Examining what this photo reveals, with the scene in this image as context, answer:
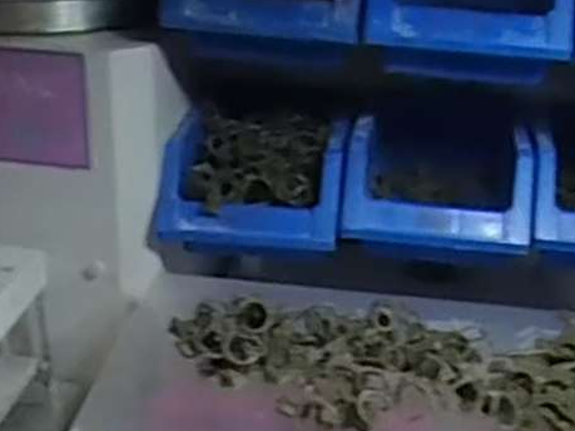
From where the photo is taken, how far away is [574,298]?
828 millimetres

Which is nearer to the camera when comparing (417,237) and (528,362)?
(528,362)

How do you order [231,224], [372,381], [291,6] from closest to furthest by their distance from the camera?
1. [372,381]
2. [291,6]
3. [231,224]

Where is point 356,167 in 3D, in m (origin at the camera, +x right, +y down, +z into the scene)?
(0.046, -0.032, 0.599)

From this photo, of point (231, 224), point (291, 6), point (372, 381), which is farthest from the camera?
point (231, 224)

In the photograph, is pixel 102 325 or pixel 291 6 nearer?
pixel 291 6

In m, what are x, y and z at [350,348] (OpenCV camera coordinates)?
(0.035, 0.074, 0.494)

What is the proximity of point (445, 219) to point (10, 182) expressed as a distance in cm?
28.4

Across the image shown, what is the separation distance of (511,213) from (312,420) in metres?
0.206

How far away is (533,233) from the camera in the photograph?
574mm

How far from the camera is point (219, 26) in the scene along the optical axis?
0.552 meters

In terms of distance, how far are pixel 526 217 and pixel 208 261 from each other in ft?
1.079

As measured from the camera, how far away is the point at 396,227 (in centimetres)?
58.9

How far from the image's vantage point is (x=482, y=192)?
2.205 feet

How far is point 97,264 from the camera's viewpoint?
62.6cm

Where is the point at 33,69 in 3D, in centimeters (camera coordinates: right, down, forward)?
(-15.8, -9.1, 57.6)

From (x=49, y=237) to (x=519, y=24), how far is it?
337 millimetres

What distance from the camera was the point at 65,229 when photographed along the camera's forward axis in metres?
0.619

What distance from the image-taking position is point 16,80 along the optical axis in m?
0.580

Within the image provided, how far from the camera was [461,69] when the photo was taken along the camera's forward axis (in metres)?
0.575

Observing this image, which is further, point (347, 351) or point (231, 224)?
point (231, 224)

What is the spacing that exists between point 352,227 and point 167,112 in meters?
0.157

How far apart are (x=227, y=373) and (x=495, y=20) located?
10.31 inches
